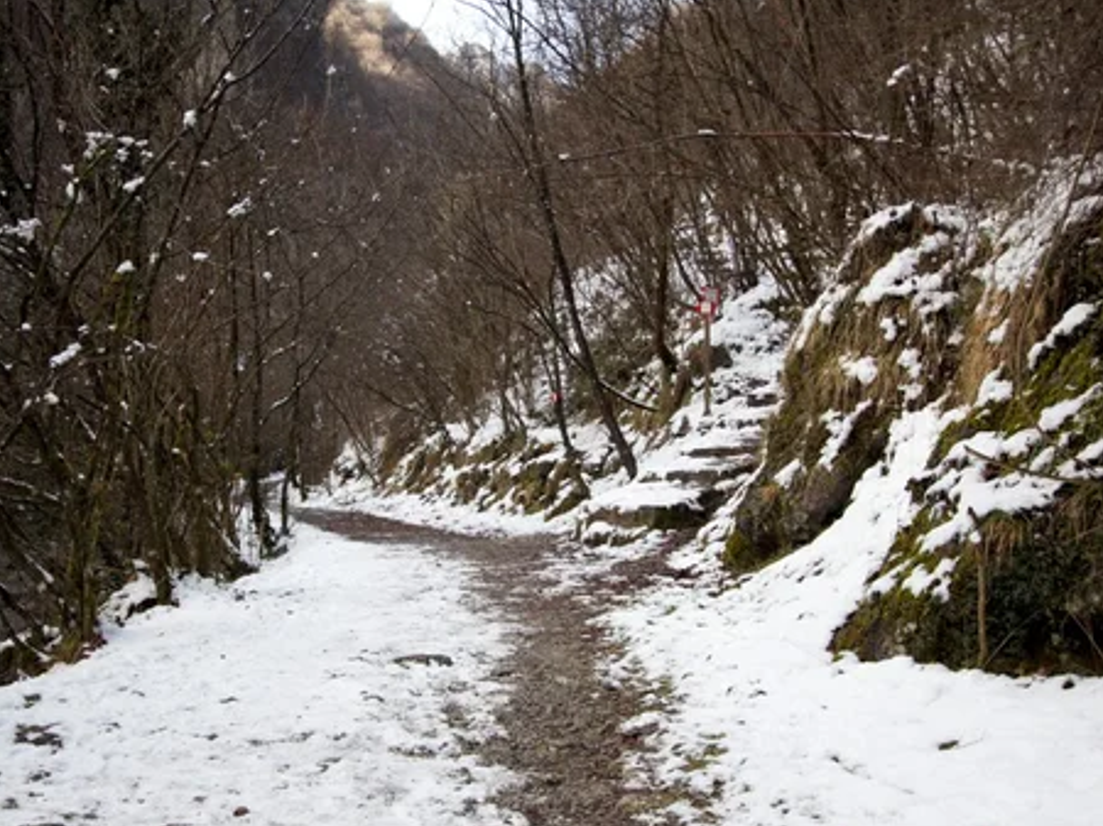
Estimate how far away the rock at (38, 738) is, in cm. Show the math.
Edge pixels: (13, 734), (62, 739)
Real span ~ 28.6 cm
Span in the image = sqrt((62 - 13)**2 + (739 - 734)**2) = 49 px
Focal length ~ 830 px
Distance from the camera = focal length * real span / span in the image = 830 * 28.6 / 49 = 484.4 cm
